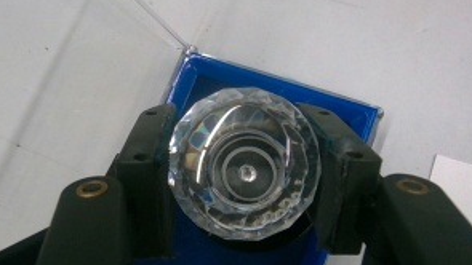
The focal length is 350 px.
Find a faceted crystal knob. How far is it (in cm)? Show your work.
Position in the image: (244, 170)
Endpoints: (244, 90), (244, 240)
Span in the image = 240 - 90 = 150 px
Physical span ≈ 4.3 cm
Depth = focal length × physical span / span in the image = 350 × 4.3 / 150 = 10.0 cm
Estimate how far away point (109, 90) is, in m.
0.172
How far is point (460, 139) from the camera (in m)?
0.140
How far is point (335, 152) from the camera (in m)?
0.086
